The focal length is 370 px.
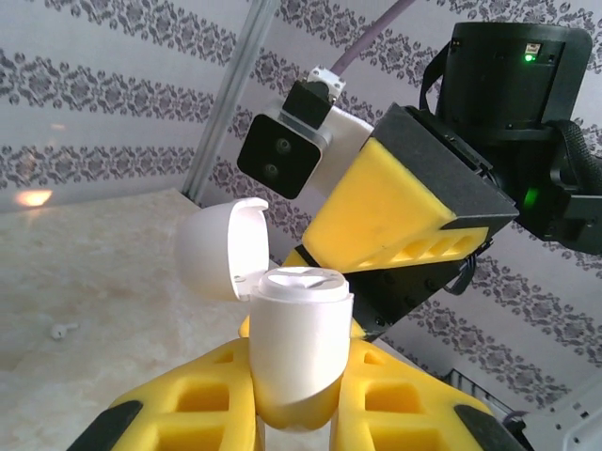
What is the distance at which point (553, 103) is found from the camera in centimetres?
20.1

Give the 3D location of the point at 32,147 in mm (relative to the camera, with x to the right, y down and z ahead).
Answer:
(-397, -124, 554)

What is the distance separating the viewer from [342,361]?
7.4 centimetres

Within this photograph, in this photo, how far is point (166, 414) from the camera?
6.0 centimetres

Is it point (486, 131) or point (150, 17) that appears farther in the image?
point (150, 17)

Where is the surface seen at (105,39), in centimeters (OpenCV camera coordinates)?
(-28.7, -28.7, 55.6)

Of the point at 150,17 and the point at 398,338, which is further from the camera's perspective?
the point at 398,338

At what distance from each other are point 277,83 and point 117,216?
43.2 cm

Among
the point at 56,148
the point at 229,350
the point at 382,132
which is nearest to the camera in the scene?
the point at 229,350

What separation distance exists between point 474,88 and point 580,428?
38.7cm

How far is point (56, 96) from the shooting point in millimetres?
543

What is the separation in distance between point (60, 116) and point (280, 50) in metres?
0.448

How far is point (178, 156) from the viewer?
0.846m

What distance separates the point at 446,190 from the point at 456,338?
729mm

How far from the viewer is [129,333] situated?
0.478 metres

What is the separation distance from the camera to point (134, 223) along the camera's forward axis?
68.9cm

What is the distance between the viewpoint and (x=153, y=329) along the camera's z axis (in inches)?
19.72
